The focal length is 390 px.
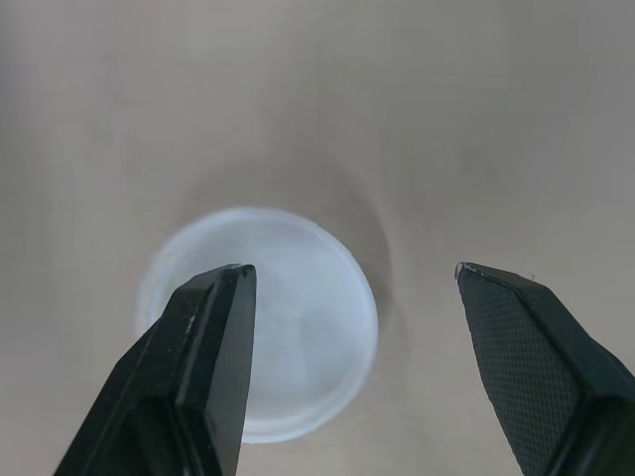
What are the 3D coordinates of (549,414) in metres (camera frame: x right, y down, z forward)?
(0.038, 0.029, 0.063)

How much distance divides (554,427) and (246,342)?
5.9 centimetres

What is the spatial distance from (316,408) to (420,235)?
0.222 feet

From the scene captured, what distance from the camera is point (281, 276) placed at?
127mm

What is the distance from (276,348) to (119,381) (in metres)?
0.067

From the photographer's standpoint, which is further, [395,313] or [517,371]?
[395,313]

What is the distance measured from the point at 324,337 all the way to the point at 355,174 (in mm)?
58

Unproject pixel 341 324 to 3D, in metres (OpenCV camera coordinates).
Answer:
(0.007, 0.028, 0.125)

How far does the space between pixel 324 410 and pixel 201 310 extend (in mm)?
70

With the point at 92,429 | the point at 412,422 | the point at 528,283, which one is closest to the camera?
the point at 92,429

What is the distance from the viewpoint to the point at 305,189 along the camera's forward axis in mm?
137

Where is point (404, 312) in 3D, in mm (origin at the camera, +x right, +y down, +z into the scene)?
(29, 25, 133)

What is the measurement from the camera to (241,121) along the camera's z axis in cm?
13.8

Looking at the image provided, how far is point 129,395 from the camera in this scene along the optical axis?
0.058 meters

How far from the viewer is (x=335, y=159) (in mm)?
139

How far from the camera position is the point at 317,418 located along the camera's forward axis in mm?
121

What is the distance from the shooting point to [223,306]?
7.4 cm

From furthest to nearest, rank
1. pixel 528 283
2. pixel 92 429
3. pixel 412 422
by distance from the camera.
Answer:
pixel 412 422
pixel 528 283
pixel 92 429

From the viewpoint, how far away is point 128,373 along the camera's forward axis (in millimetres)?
61

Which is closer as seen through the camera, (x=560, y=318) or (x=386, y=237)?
(x=560, y=318)

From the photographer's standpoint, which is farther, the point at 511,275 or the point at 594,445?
the point at 511,275

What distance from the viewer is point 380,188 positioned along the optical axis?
0.139 m
